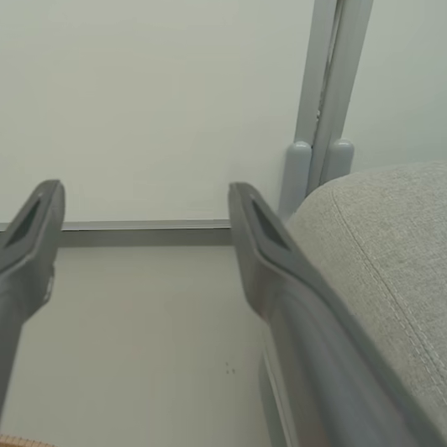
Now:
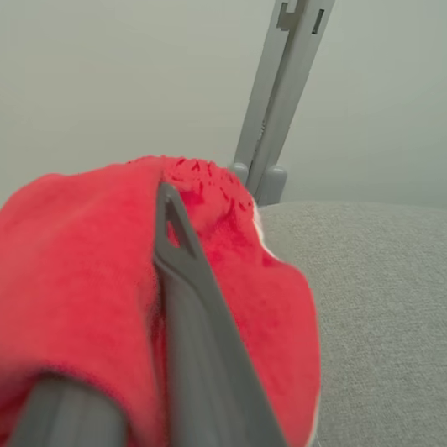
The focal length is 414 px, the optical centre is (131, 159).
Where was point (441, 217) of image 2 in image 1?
out of view
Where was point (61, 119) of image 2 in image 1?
[111, 121]
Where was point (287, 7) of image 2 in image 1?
out of view
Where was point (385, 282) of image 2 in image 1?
out of view
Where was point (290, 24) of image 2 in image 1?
out of view
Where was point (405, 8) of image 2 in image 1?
out of view
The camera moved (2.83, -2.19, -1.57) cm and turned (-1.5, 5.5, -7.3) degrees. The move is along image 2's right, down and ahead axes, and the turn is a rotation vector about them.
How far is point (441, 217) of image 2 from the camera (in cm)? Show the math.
In image 1: out of view, so can't triangulate
Depth by eye ≈ 43.1 cm
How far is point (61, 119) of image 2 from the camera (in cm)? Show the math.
In image 1: (111, 121)
Lens distortion: small
Corrected for the turn = (111, 121) rotated by (1.5, -5.5, 7.3) degrees = (77, 105)
Parallax in x = 77 - 61 = 16 px
Pixels from centre = 77 - 131 = -54 px
Depth = (focal length × move right - pixels from centre × move ahead) / parallax = (414 × 2.83 - (-54) × (-1.57)) / 16 = (1171.62 - 84.78) / 16 = 1086.84 / 16 = 67.9 cm
